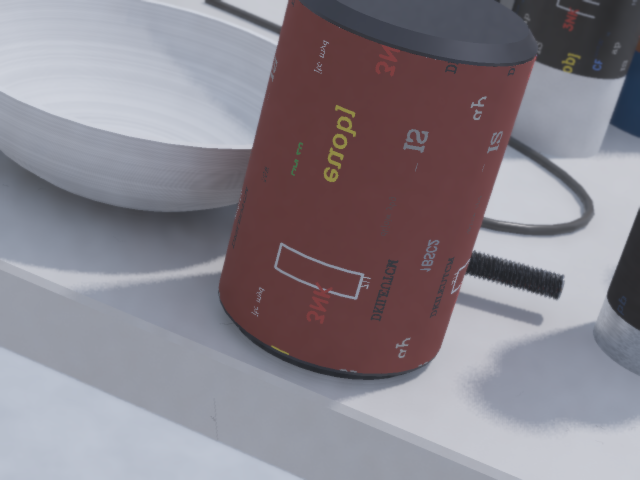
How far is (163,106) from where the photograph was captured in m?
0.563

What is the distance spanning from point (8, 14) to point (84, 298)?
0.504 feet

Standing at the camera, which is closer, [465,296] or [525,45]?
[525,45]

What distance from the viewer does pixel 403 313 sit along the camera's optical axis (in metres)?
0.417

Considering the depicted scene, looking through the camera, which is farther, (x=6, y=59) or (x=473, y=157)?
(x=6, y=59)

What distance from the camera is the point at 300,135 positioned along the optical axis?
0.400 meters

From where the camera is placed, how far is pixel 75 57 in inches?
21.99

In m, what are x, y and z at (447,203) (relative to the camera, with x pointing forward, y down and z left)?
(0.404, -0.010, -0.036)

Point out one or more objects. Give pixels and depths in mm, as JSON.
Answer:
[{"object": "bowl", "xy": [131, 91], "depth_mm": 564}]

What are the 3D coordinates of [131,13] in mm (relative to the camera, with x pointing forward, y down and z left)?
(568, -91, 76)

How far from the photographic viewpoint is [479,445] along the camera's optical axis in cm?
41.3

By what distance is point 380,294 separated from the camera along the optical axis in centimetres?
41.1

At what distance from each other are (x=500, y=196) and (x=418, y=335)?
17.9 cm

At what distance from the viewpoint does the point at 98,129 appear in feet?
1.445

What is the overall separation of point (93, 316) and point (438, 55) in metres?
0.136

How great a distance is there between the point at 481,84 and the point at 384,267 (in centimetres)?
6.0

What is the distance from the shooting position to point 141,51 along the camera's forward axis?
570 millimetres

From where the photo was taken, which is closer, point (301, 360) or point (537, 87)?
point (301, 360)
